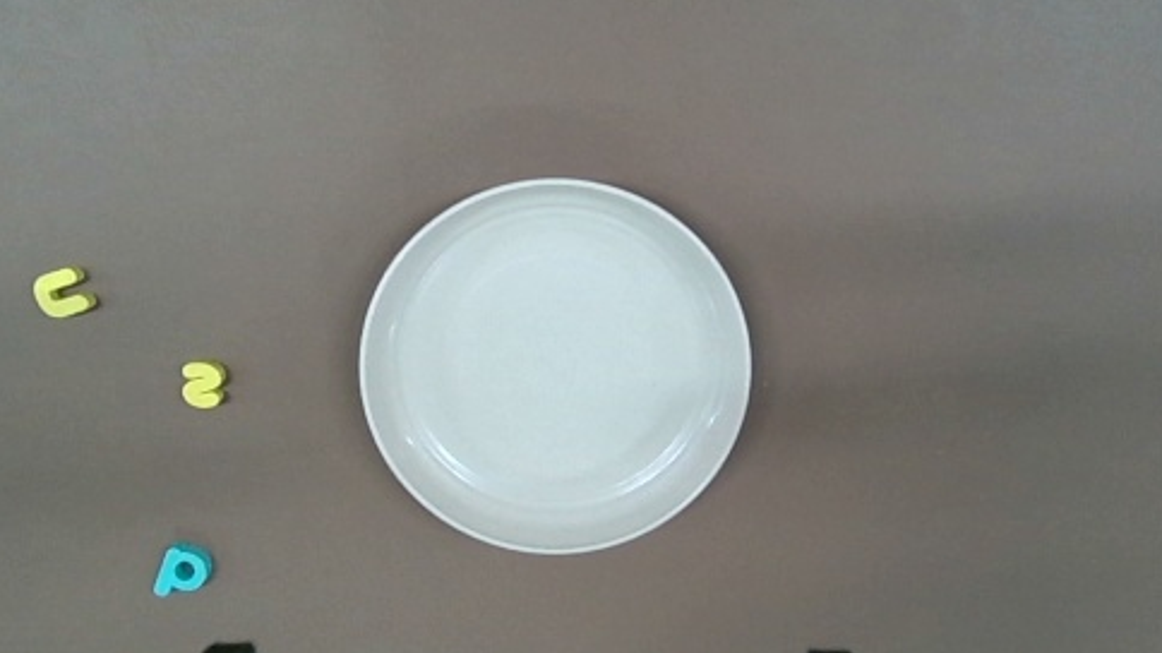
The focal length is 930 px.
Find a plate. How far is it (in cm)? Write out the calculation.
Pixel: (555, 339)
Edges: (361, 367), (750, 367)
Apparent size = 750 - 361 = 389 px
Physical size ≈ 19.7 cm
Distance from the camera = focal length * physical size / apparent size = 930 * 19.7 / 389 = 47.1 cm
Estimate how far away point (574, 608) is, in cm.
53.0
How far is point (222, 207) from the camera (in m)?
0.47
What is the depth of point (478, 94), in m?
0.46
